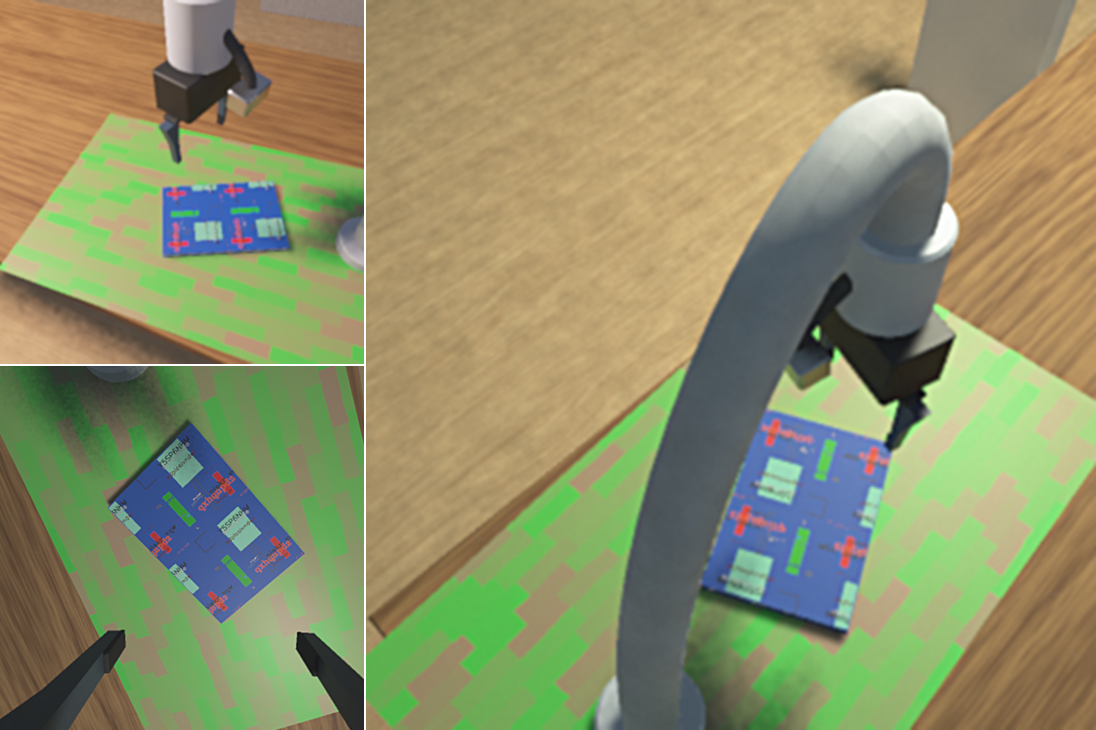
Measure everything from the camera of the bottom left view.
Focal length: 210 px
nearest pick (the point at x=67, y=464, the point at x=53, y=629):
the point at x=67, y=464
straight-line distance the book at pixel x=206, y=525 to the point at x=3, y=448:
10.0 in
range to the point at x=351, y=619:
10.0 in
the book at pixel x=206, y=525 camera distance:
9.8 in
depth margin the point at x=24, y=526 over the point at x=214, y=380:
2.5 in
